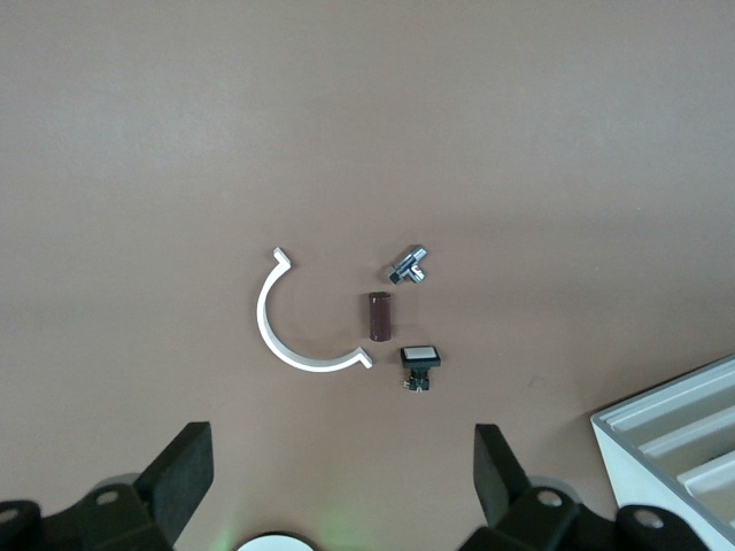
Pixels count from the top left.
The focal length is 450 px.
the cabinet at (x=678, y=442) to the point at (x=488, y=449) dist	61 cm.
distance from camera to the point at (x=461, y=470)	68 cm.
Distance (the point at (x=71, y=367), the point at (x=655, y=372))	83 cm.
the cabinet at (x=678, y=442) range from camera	59 cm.
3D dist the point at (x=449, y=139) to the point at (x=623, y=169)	24 cm.
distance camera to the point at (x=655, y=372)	67 cm.
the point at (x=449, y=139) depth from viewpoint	56 cm.
